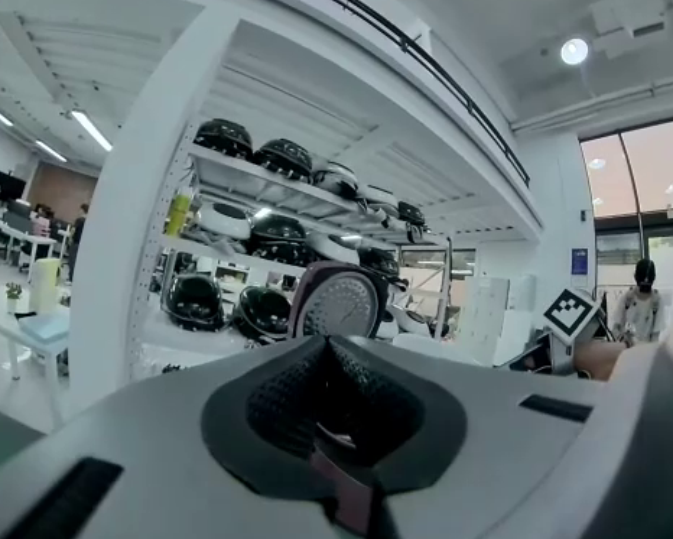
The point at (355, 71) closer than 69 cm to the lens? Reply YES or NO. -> NO
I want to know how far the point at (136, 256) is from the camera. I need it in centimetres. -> about 67.1 cm
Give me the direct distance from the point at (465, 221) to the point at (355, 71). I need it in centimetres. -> about 405.3 cm
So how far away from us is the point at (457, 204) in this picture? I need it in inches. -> about 126.2 in
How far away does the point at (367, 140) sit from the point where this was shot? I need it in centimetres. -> about 201.2 cm
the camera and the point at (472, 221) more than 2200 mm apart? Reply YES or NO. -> YES
